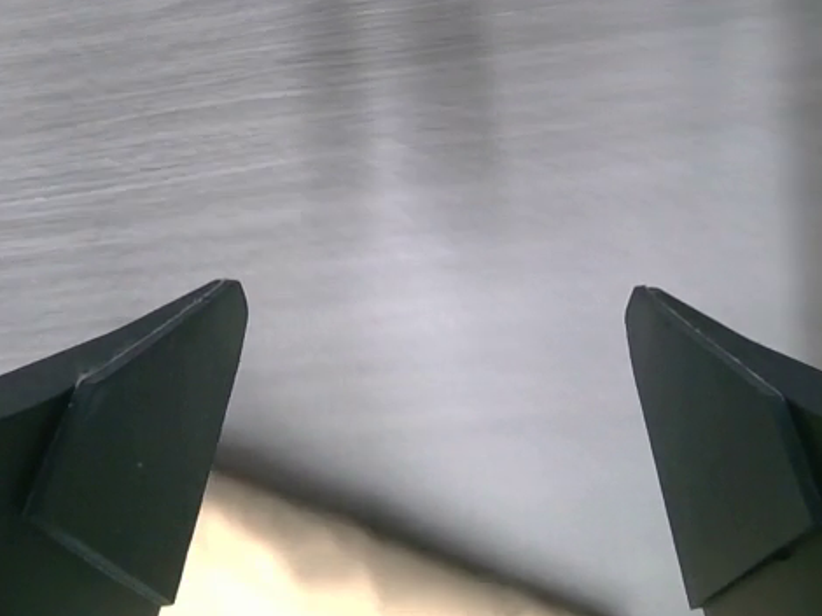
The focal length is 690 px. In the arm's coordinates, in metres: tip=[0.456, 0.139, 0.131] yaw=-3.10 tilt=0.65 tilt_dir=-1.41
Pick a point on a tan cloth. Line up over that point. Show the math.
Tan cloth: at (278, 569)
Going straight down, the gripper lands at: (462, 195)
Offset right in the image ≈ -0.068 m
Offset up in the image ≈ -0.148 m
Image right, in the arm's axes = (cos(yaw), sin(yaw)) = (cos(-3.10), sin(-3.10)) = (-0.999, -0.042)
Image up, in the arm's axes = (-sin(yaw), cos(yaw)) = (0.042, -0.999)
Move = offset right × image right + offset up × image up = -0.068 × (-0.999, -0.042) + (-0.148) × (0.042, -0.999) = (0.062, 0.151) m
Target = tip + move = (0.456, 0.139) + (0.062, 0.151) = (0.518, 0.290) m
Length of the move = √(0.062² + 0.151²) = 0.163 m
Lined up to begin with (within 0.02 m)? 0.163 ≥ 0.02, so no
